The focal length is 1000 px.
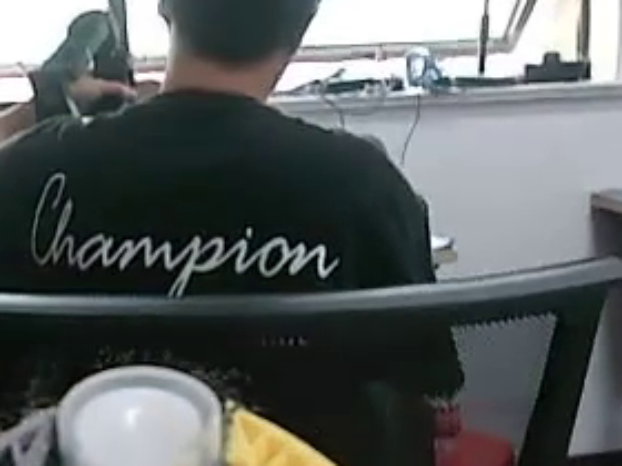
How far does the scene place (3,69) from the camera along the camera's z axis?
206.7cm

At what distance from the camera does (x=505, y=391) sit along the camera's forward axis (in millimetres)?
730

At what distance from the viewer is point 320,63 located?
222.7cm

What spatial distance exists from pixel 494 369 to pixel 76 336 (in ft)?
0.954

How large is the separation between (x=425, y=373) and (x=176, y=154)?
0.995 feet

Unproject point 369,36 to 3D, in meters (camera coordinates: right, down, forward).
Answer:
(0.129, -0.438, 2.261)

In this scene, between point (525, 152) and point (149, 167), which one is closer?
point (149, 167)

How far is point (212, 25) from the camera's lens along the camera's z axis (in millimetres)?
851

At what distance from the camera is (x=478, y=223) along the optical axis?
2298 millimetres

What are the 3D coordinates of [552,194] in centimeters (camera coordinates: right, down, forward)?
(52.8, -8.7, 231.3)

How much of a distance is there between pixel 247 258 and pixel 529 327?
0.246 metres

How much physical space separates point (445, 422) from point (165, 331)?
0.722 feet

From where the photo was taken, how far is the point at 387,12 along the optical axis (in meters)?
2.256

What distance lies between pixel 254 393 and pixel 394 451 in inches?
4.54

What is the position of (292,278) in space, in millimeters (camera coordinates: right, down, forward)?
(-16, 38, 846)

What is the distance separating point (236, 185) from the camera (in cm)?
85.4

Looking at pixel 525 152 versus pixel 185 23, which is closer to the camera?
pixel 185 23

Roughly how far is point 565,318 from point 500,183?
160.8 centimetres

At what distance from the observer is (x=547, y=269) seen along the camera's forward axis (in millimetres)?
695

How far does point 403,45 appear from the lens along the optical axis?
89.33 inches

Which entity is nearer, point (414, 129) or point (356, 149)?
point (356, 149)
